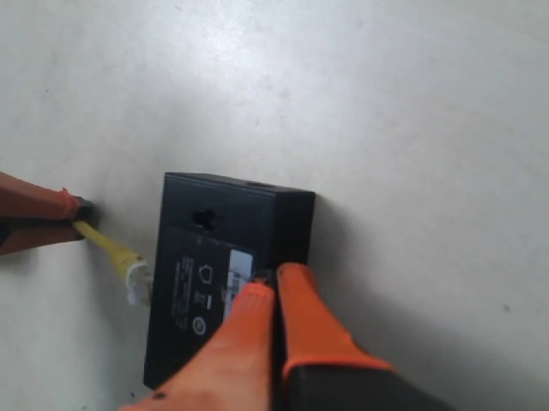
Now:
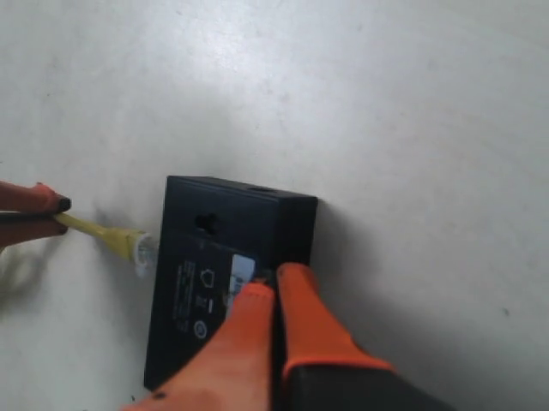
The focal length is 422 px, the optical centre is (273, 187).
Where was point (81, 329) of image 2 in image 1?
[77, 326]
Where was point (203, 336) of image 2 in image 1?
[202, 333]
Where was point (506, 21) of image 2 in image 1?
[507, 17]
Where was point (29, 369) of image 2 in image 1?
[25, 366]
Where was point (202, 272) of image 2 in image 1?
[200, 268]
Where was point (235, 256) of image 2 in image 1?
[233, 251]
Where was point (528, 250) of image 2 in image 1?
[528, 247]
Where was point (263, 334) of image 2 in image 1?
on the gripper
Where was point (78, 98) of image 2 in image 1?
[77, 95]
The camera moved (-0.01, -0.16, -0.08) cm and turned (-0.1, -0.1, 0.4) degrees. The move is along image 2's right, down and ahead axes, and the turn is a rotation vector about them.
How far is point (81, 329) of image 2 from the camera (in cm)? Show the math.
Match in image 1: (77, 326)
Lens distortion: small
With the camera's turn undone = (77, 326) rotated by (0.1, 0.1, -0.4) degrees = (79, 326)
Disparity in y = 326 - 329 = -3 px, too small to triangulate
Estimated depth ≈ 23.1 cm
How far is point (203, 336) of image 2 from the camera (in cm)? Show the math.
Match in image 1: (202, 333)
Lens distortion: small
With the camera's turn undone = (202, 333) rotated by (0.1, 0.1, -0.4) degrees = (204, 333)
Disparity in y = 333 - 336 = -3 px, too small to triangulate
Estimated depth ≈ 14.0 cm
